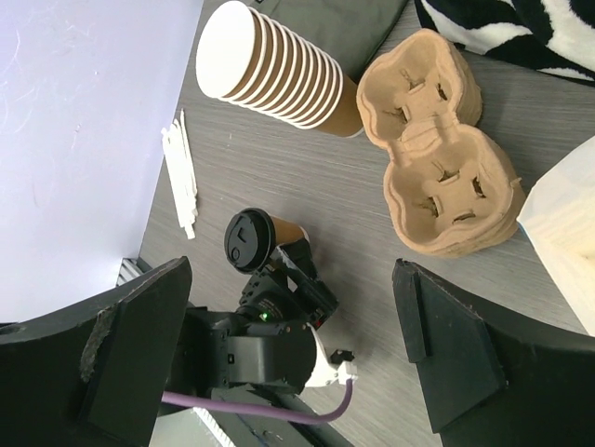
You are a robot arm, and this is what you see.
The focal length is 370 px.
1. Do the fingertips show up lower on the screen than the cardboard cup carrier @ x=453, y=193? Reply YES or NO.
YES.
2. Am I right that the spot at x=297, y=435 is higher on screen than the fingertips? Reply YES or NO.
NO.
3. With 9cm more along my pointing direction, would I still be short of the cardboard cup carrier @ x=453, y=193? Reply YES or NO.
YES.
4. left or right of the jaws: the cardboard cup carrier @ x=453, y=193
Right.
